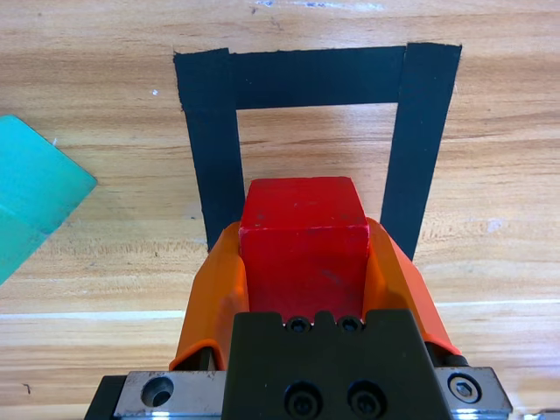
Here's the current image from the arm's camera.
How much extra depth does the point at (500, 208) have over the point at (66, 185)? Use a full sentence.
The distance from the camera to the point at (500, 208) exceeds that to the point at (66, 185) by 25 millimeters.

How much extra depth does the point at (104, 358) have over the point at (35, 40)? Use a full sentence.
The distance from the camera to the point at (104, 358) exceeds that to the point at (35, 40) by 94 millimeters.

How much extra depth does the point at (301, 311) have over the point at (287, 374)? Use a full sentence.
The distance from the camera to the point at (301, 311) exceeds that to the point at (287, 374) by 62 millimeters.

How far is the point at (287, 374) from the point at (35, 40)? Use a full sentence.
The estimated distance from the point at (35, 40) to the point at (287, 374) is 137 millimeters.

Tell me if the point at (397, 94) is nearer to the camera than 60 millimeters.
No

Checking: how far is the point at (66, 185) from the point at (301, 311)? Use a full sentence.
A straight line from the point at (66, 185) to the point at (301, 311) would be 102 millimeters long.

